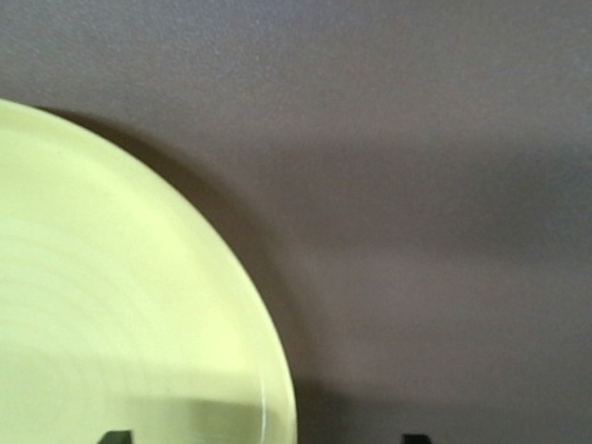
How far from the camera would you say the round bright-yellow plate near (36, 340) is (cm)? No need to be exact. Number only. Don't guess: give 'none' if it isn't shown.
17
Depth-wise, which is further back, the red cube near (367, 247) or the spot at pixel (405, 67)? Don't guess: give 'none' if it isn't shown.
none
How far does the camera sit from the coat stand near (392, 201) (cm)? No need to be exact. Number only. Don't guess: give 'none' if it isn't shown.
none
